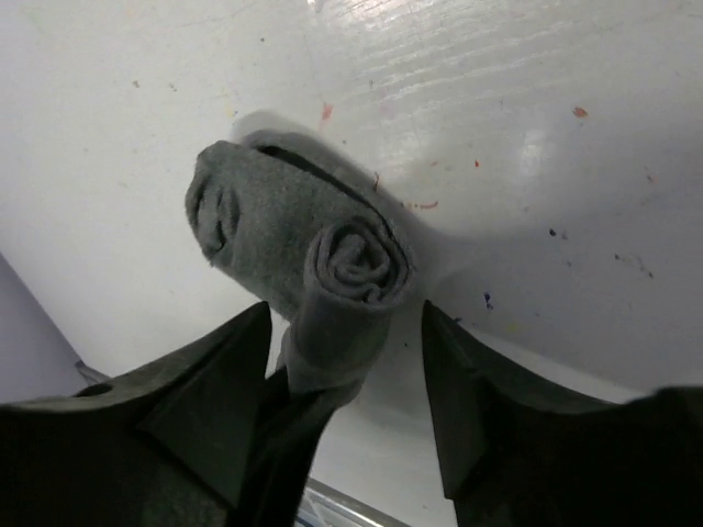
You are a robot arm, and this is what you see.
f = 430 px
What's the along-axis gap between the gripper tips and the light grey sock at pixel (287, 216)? 23 mm
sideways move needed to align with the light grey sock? 20 mm left
